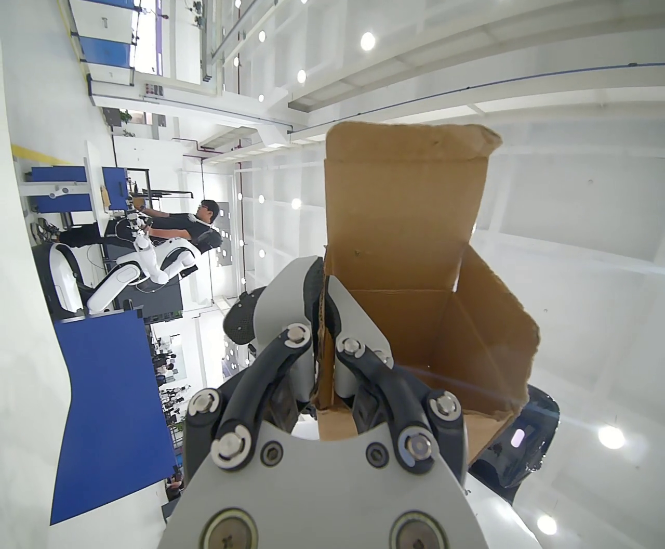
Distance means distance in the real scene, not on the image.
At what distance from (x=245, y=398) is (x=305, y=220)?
7374mm

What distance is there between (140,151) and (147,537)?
7948 mm

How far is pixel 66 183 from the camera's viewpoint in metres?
1.636

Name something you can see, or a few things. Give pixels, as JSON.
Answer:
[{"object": "carton", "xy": [414, 217]}]

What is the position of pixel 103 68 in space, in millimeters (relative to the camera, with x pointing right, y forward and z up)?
(-4092, 4127, 3925)

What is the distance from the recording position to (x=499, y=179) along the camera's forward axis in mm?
4317

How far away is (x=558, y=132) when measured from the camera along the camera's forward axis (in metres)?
3.602

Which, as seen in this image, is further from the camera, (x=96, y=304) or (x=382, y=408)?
(x=96, y=304)

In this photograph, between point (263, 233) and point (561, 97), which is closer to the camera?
point (561, 97)

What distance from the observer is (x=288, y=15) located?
5.218 meters

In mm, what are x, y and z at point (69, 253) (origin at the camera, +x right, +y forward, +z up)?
(-1980, 1819, 214)

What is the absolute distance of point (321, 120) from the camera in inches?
258.19

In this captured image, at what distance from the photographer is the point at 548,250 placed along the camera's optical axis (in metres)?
3.868

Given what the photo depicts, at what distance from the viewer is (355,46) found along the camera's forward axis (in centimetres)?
462.3

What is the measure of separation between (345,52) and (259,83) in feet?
9.113

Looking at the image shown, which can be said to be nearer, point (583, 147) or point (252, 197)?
point (583, 147)

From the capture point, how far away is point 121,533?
7.963 feet

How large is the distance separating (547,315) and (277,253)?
6.885 m
